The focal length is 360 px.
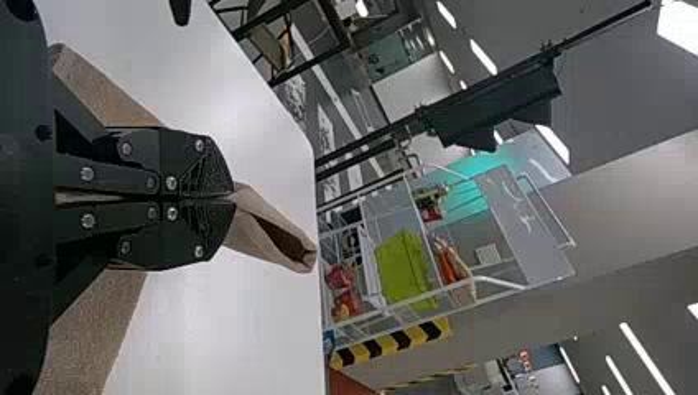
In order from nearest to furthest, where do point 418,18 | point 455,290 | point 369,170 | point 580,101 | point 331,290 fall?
point 455,290 < point 331,290 < point 580,101 < point 369,170 < point 418,18

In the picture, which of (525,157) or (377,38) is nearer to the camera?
(525,157)

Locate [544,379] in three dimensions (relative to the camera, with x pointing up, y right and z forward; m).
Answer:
(-4.915, 5.078, 9.482)

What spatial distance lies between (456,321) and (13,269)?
90.16 inches

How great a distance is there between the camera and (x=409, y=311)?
1605mm

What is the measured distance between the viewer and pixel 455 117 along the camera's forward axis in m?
2.13

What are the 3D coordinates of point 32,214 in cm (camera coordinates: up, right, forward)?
(-0.5, -8.5, 9.4)

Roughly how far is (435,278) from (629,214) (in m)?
1.31

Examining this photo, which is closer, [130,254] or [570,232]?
[130,254]

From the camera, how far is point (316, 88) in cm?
511.6

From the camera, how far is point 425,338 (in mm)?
2131

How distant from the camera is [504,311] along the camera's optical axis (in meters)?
2.05

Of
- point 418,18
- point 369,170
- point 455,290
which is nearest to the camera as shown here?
point 455,290

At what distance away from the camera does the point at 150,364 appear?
30.7cm

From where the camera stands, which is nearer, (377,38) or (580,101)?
(580,101)

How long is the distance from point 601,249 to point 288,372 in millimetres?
2055

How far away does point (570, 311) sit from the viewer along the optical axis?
2.14 meters

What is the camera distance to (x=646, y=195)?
2.02 m

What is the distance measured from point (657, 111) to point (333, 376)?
9.999 feet

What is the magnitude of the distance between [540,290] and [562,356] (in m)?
9.63

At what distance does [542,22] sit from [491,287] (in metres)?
3.61

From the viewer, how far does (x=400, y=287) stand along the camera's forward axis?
62.69 inches

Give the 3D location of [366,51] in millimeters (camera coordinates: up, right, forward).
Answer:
(3643, 300, 9009)
